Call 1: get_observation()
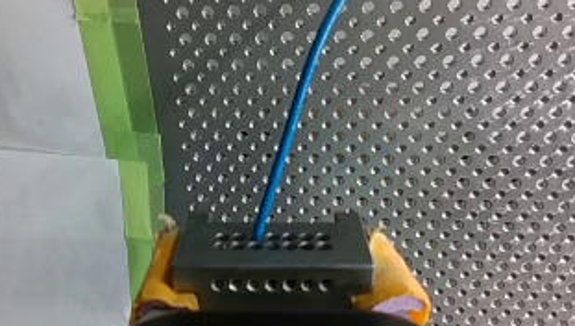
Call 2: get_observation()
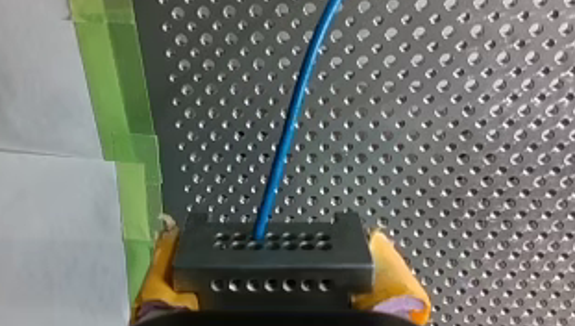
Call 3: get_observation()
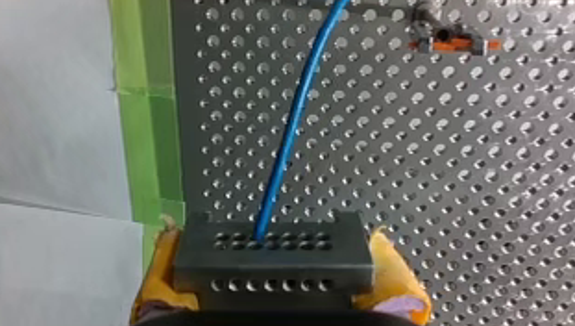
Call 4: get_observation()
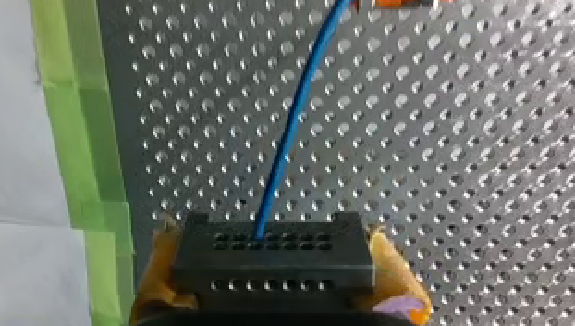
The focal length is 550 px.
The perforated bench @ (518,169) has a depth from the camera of 16.0 inches.
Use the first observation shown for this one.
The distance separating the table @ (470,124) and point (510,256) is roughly 5.1 inches.
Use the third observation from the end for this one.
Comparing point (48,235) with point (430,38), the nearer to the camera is point (430,38).
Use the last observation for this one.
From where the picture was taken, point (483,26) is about 15.0 inches away.
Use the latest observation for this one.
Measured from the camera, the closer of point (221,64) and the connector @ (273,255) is the connector @ (273,255).
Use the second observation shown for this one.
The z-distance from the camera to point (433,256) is 19.5 inches.
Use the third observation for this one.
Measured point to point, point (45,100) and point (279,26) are 8.5 inches apart.
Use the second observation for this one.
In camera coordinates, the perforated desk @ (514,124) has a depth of 17.3 inches.
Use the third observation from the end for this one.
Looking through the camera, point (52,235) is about 21.0 inches away.
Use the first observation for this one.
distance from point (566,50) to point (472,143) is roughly 3.6 inches
